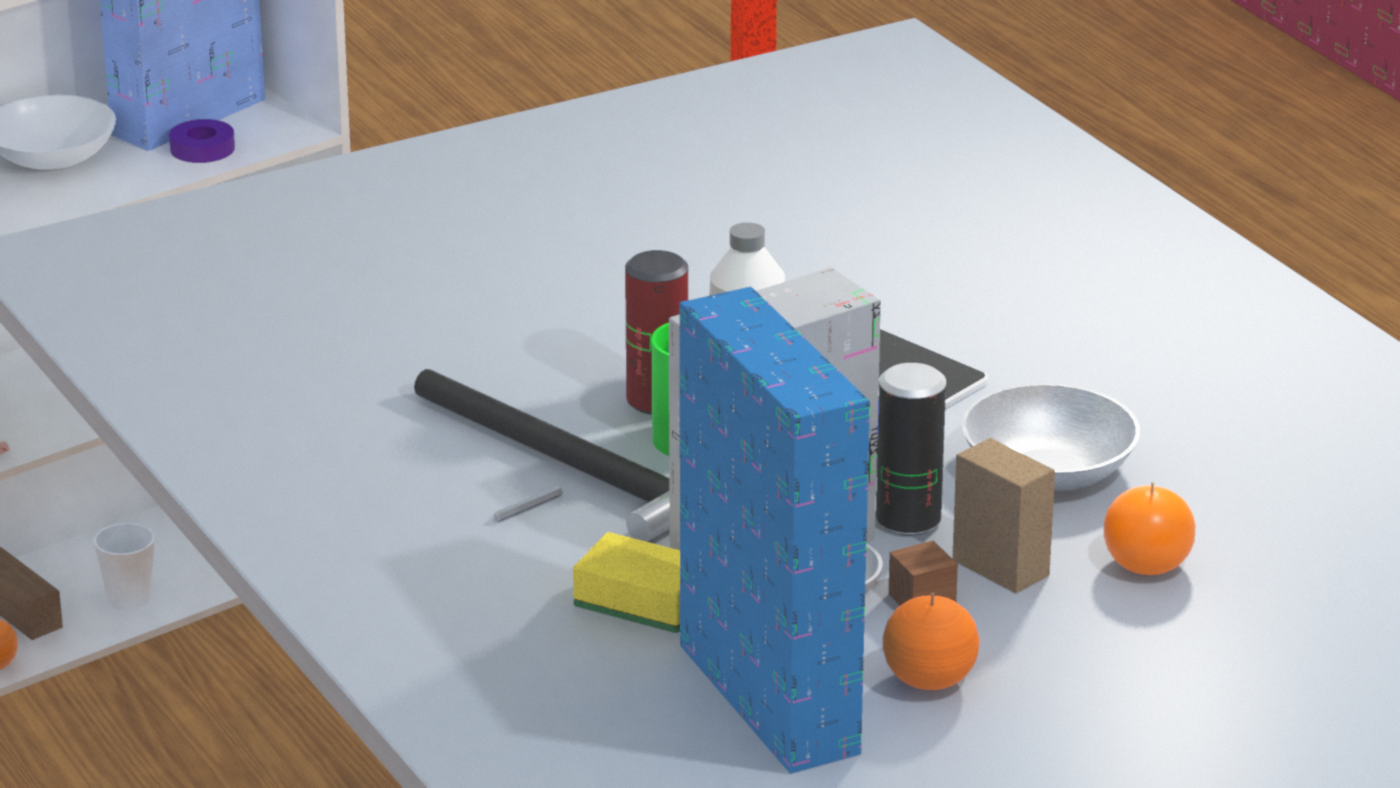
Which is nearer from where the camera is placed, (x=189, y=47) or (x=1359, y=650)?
(x=1359, y=650)

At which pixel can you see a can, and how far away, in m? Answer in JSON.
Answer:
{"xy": [648, 313], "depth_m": 3.307}

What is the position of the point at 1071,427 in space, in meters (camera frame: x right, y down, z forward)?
(0.310, 0.028, 3.312)

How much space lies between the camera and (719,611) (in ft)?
9.703

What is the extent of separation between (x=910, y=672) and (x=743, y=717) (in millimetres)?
129

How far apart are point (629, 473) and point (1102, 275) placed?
1.880ft

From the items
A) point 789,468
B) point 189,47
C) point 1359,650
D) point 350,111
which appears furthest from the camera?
point 350,111

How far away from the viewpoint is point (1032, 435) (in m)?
3.312

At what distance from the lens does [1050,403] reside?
10.889ft

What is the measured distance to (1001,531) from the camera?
3100 millimetres

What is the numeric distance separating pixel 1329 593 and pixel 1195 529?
0.380 ft

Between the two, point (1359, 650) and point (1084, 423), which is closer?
point (1359, 650)

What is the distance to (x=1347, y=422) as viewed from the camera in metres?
3.349

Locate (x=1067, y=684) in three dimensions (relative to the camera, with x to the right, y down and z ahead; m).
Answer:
(0.278, 0.220, 3.003)

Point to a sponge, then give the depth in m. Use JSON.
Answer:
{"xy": [630, 581], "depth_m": 3.061}

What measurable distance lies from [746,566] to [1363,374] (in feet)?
2.523

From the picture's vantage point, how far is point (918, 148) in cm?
380.6

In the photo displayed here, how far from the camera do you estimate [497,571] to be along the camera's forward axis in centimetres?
314.2

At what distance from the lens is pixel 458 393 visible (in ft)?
10.969
